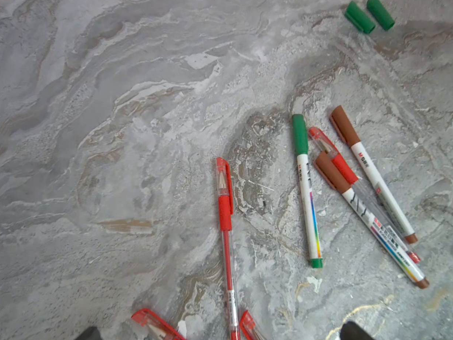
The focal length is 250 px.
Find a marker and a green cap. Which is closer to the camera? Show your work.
Marker: pixel (299, 122), depth: about 24.5 cm
Green cap: pixel (375, 7), depth: about 29.8 cm
Depths: 24.5 < 29.8
Answer: marker
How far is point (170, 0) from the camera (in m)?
0.29
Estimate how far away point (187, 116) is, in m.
0.25
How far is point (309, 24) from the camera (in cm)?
29.4
